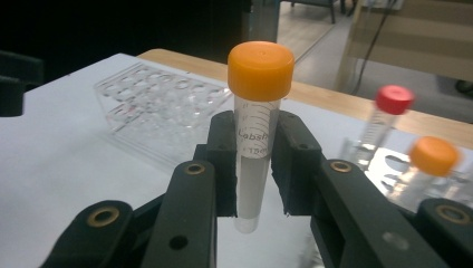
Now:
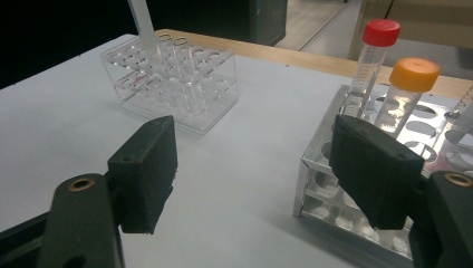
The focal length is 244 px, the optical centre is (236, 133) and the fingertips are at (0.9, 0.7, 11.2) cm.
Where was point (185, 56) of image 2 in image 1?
[184, 92]
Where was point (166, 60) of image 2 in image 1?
[164, 96]
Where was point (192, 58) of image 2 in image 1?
[192, 96]
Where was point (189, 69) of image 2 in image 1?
[189, 110]
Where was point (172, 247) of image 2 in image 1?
out of view
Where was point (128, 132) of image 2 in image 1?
[120, 168]
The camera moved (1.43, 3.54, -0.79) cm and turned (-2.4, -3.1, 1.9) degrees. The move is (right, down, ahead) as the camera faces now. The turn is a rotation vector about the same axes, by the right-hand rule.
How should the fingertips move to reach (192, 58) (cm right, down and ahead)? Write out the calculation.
Same point in image 1: (192, 96)
Lens distortion: small
Without the rotation = (192, 96) rotated by (2.4, 3.1, -1.9) degrees = (204, 87)
Parallax in y = 87 − 58 = 29 px
Pixels from centre = 87 − 133 = -46 px
Depth = (focal length × move down − pixels from centre × move ahead) / parallax = (244 × 3.54 − (-46) × (-0.79)) / 29 = (863.76 − 36.34) / 29 = 827.42 / 29 = 28.5 cm
Right of the camera = (x − centre x) × depth / focal length = (192 − 236) × 28.5 / 244 = -5.1 cm
Down from the camera = (y − centre y) × depth / focal length = (58 − 133) × 28.5 / 244 = -8.8 cm
From the fingertips = (right, down, depth) − fingertips = (-5.1, -8.8, 28.5) − (0.9, 0.7, 11.2) = (-6.0, -9.5, 17.3) cm
Between the fingers? no
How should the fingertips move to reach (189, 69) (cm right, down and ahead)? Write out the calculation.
Same point in image 1: (189, 110)
Lens distortion: small
Without the rotation = (189, 110) rotated by (2.4, 3.1, -1.9) degrees = (201, 101)
Parallax in y = 101 − 69 = 32 px
Pixels from centre = 101 − 133 = -32 px
Depth = (focal length × move down − pixels from centre × move ahead) / parallax = (244 × 3.54 − (-32) × (-0.79)) / 32 = (863.76 − 25.28) / 32 = 838.48 / 32 = 26.2 cm
Right of the camera = (x − centre x) × depth / focal length = (189 − 236) × 26.2 / 244 = -5.0 cm
Down from the camera = (y − centre y) × depth / focal length = (69 − 133) × 26.2 / 244 = -6.9 cm
From the fingertips = (right, down, depth) − fingertips = (-5.0, -6.9, 26.2) − (0.9, 0.7, 11.2) = (-5.9, -7.6, 15.0) cm
Between the fingers? no
